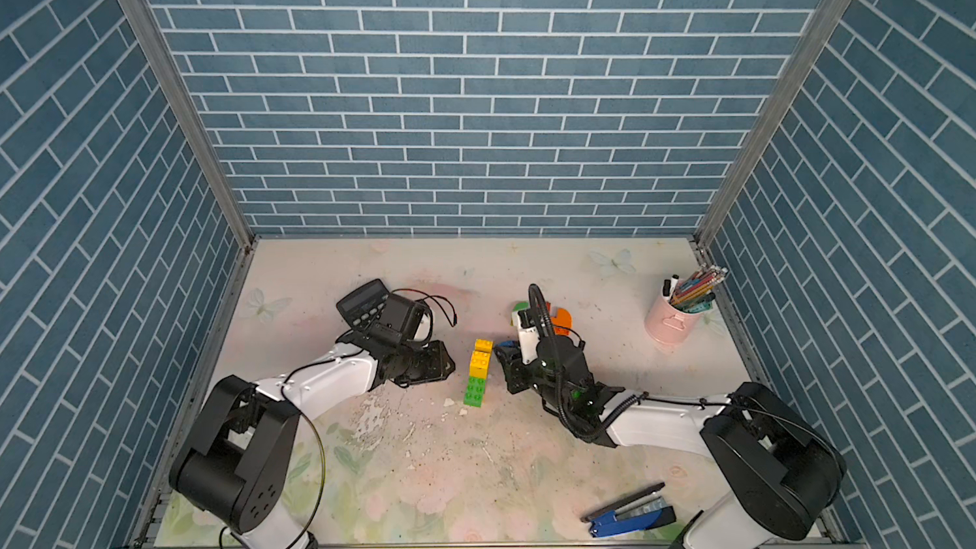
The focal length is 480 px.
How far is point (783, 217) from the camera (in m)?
0.980
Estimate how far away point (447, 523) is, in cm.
80.9
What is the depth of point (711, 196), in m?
1.188
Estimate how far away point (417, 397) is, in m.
0.955
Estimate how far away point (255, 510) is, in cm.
46.3
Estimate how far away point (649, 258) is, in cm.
122.2
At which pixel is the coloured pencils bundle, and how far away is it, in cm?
(692, 294), 97.0 cm
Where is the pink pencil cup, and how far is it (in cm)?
(670, 324), 98.3 cm
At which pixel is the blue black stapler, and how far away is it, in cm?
(630, 515), 80.1 cm
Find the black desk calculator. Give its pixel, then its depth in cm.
(351, 309), 105.8 cm
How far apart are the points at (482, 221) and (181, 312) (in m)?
0.713
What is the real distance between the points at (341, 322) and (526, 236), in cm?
52.7
